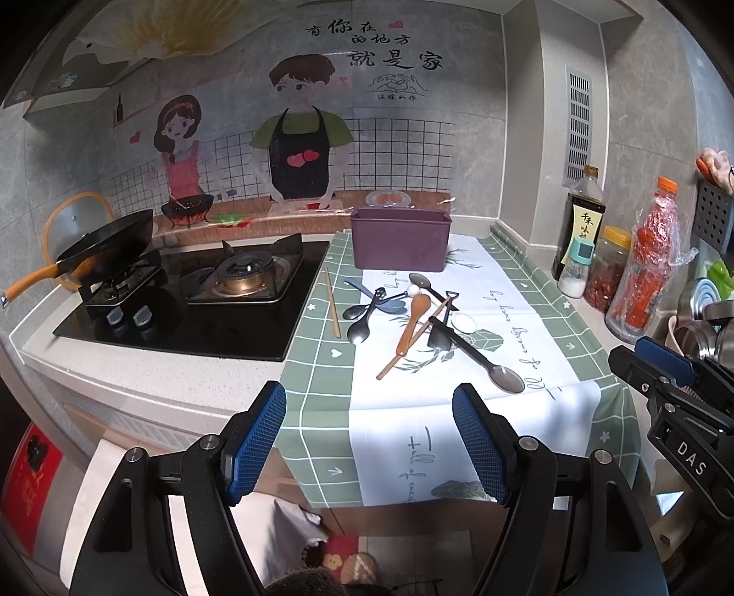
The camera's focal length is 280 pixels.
Which sits further from the lens, the surface at (501,93) or the surface at (172,317)?
The surface at (501,93), I'd say.
what is distance of the surface at (142,416) to the camera
Give it in mm.
Estimated at 296 mm.
Seen from the camera, which is farther off, the surface at (208,431) or the surface at (270,316)?
That's the surface at (270,316).
How much distance separates the camera from the surface at (572,370)? Give it in mm.
Roughly 309 mm.
Estimate how far from the lens the surface at (281,277) is. Give it in mm.
It's about 525 mm away.
